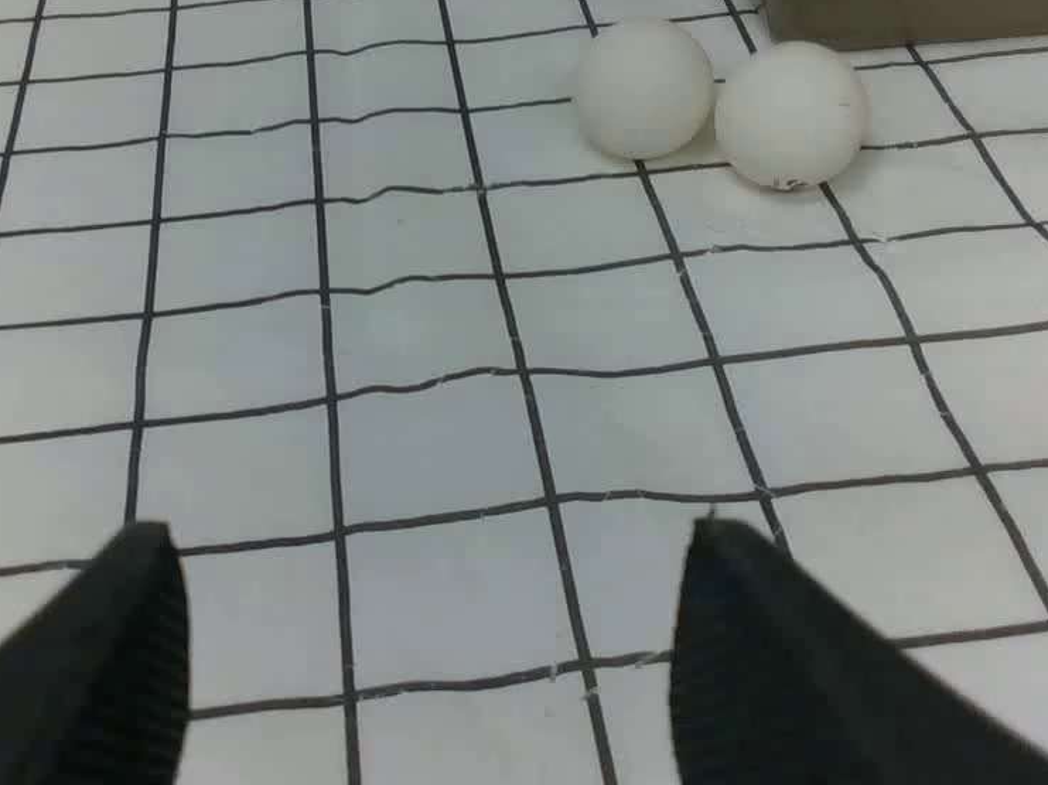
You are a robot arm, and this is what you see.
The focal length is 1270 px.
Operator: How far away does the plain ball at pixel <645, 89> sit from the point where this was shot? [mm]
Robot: Approx. 361 mm
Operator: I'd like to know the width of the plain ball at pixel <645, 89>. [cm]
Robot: Approx. 3.9 cm
